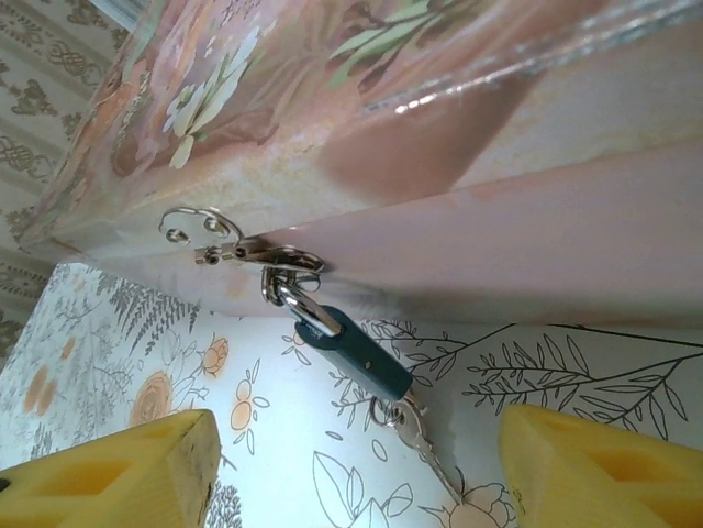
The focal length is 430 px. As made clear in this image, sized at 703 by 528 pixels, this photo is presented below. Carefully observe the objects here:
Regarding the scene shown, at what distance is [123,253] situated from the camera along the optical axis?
12.8 centimetres

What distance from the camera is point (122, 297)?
31.0 cm

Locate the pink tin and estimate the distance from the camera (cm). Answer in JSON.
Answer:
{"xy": [494, 220], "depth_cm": 6.4}

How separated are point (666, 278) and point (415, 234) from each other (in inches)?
1.66

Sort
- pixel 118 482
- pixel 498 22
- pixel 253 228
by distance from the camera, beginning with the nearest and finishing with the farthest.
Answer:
pixel 498 22
pixel 118 482
pixel 253 228

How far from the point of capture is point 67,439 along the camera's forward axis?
0.904ft

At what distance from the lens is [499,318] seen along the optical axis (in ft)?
0.368

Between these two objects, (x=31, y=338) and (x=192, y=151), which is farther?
(x=31, y=338)

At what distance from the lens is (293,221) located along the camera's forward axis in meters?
0.077

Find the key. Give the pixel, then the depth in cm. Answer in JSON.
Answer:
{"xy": [417, 440], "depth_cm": 12.0}

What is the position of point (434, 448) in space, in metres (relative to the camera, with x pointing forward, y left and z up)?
(0.116, -0.022, -0.050)

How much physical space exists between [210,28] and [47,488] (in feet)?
0.345

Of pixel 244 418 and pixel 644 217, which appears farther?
pixel 244 418

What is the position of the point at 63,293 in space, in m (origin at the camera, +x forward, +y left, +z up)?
(0.422, 0.290, -0.029)

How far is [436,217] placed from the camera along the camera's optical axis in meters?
0.066

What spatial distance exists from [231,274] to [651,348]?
10.7 centimetres

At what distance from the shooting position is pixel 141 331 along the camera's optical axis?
26.6 cm

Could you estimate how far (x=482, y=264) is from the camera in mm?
80

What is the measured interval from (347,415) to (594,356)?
0.248ft

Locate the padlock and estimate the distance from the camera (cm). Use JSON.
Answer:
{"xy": [357, 354], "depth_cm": 10.0}
